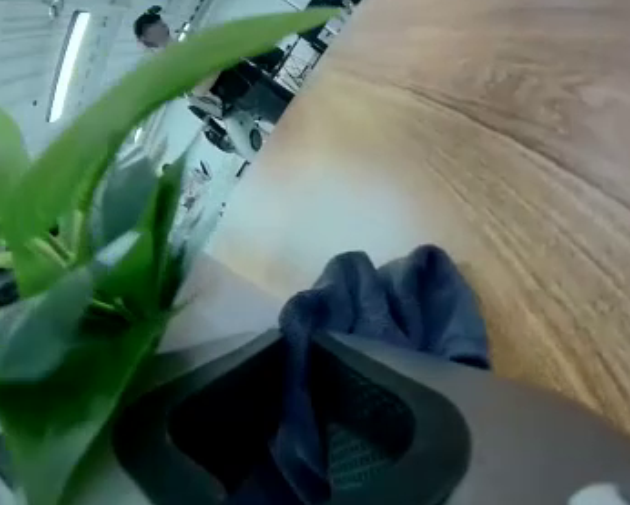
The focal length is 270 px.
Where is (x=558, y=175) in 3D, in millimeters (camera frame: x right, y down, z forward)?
(100, -26, 88)

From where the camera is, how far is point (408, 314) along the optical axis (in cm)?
10.5

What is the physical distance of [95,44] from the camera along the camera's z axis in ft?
7.059

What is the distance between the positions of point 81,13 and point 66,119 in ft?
5.856

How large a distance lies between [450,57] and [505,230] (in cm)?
15.1

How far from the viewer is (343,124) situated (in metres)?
0.297

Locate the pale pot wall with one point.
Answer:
[266,219]

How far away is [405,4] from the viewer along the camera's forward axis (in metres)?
0.267

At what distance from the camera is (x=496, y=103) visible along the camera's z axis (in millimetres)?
122

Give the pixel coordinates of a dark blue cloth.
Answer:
(366,301)

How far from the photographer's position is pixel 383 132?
21.5 centimetres

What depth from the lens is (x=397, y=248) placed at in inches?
6.27

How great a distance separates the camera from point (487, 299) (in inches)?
4.12

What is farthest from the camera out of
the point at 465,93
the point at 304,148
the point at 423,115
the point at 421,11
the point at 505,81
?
the point at 304,148

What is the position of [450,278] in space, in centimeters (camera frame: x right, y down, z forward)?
(5.5, 1.2, 10.7)

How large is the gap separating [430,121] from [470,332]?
0.139 m

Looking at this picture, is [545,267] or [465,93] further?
[465,93]

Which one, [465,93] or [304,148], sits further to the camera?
[304,148]

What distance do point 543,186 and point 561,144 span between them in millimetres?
21
